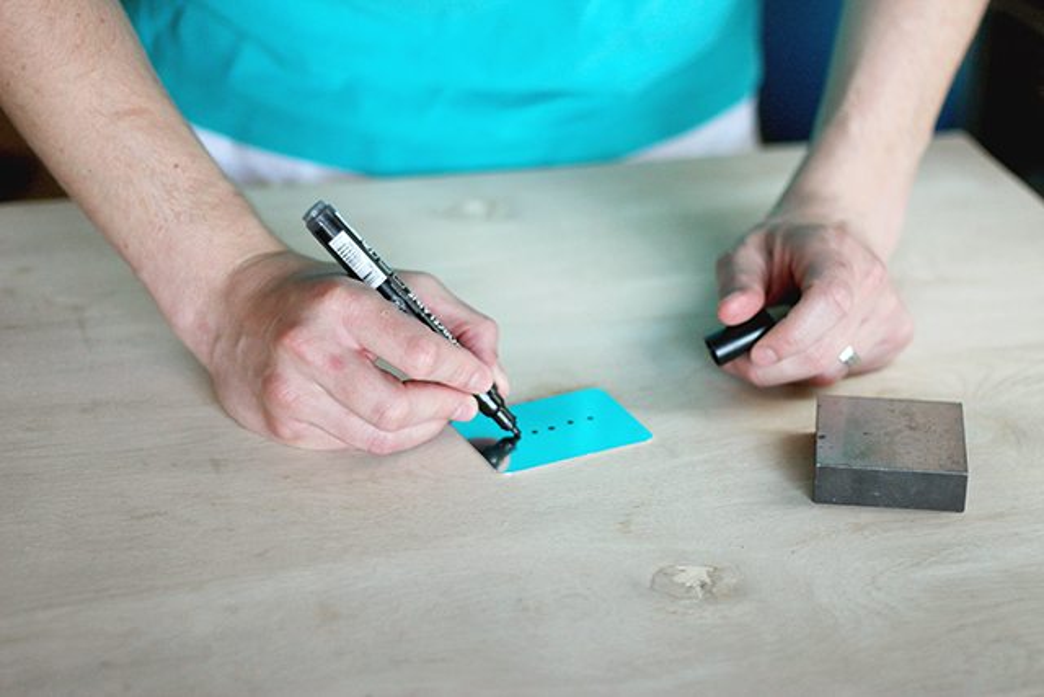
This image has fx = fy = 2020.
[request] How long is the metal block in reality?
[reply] 0.056 metres
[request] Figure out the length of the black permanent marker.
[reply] 0.118 metres
